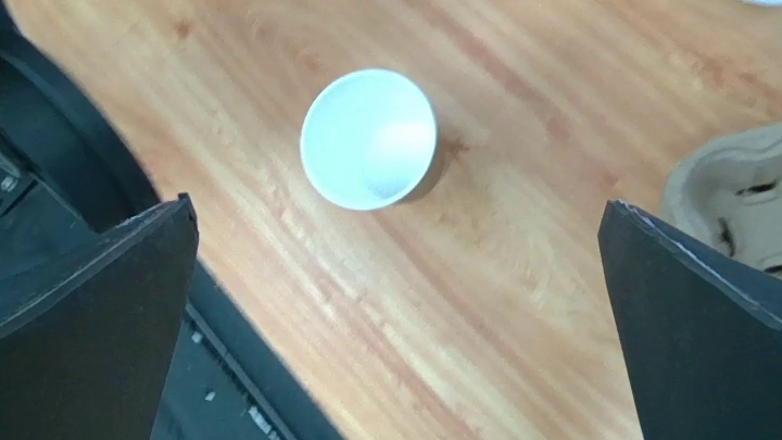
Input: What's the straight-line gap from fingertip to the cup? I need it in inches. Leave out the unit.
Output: 14.0
